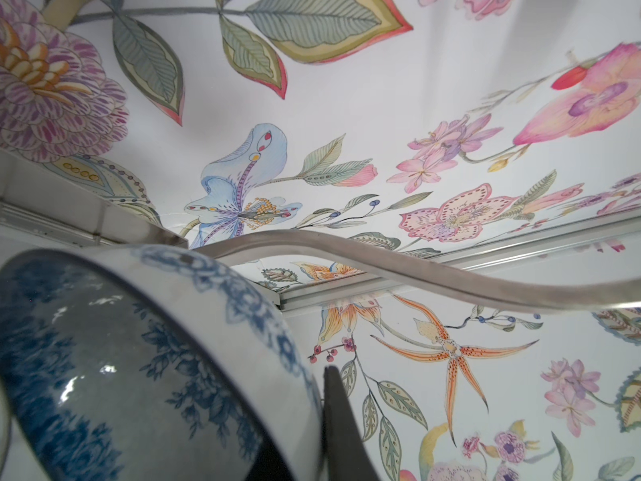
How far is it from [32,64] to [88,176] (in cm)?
7.7

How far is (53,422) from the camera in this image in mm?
100

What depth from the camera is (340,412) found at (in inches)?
2.86

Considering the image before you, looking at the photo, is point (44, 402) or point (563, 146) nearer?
point (44, 402)

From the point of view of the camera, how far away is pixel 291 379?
7.0 centimetres

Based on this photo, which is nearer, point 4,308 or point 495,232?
point 4,308

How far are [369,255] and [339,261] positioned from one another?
0.054ft

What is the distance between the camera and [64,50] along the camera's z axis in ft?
0.375

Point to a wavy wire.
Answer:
(392,267)

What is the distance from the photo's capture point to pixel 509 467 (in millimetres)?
419

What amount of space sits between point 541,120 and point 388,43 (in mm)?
171

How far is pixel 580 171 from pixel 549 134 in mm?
118

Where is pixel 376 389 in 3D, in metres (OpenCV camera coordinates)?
(0.096, 0.242, 0.486)

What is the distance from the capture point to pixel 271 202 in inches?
10.83

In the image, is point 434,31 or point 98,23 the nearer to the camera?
point 98,23

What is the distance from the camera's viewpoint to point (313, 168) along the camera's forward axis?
238mm

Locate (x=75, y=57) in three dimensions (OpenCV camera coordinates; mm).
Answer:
(-117, -81, 118)

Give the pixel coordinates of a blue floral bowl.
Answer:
(121, 366)

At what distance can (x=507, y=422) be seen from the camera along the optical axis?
43.4 cm
